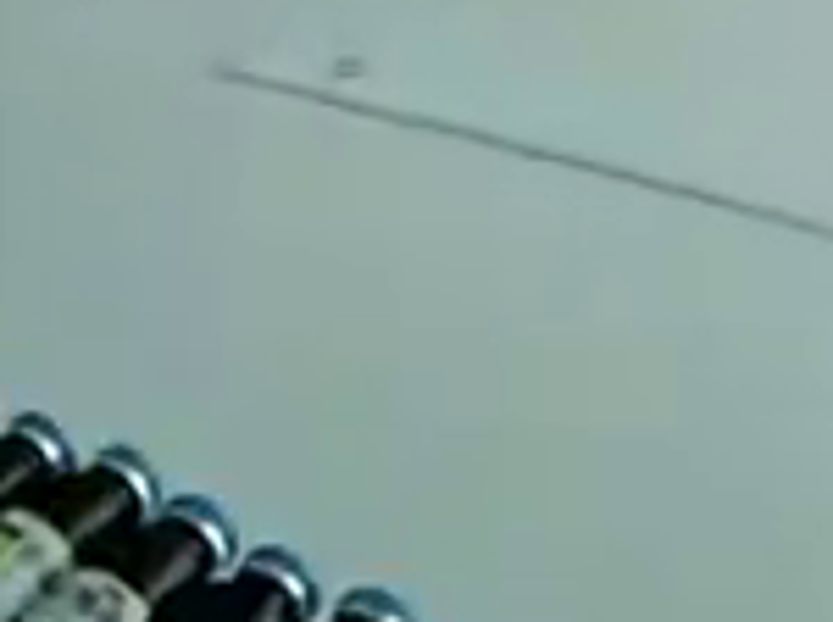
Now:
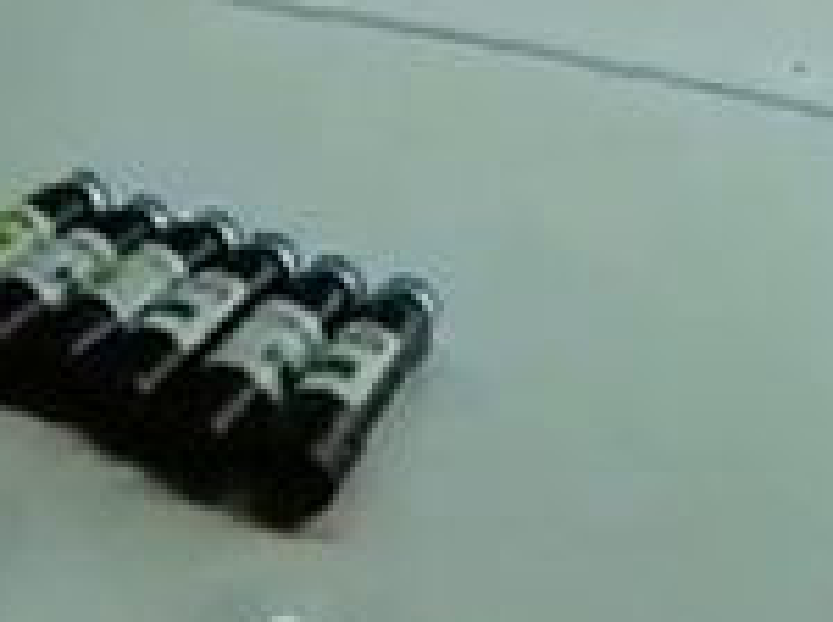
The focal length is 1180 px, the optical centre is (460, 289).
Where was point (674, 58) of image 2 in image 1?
[758, 181]
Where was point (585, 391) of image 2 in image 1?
out of view
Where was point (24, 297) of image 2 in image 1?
out of view
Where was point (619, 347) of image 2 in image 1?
out of view
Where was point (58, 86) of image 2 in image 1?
out of view
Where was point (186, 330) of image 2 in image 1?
out of view
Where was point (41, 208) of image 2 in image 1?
out of view
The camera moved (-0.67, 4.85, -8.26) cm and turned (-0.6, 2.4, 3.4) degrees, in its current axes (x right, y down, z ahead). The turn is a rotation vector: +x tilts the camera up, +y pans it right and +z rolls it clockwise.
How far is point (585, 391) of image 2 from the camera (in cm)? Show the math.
Match in image 1: out of view, so can't triangulate
Depth ~ 25.9 cm
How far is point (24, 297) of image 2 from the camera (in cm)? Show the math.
Match in image 1: out of view, so can't triangulate
Depth ~ 24.0 cm
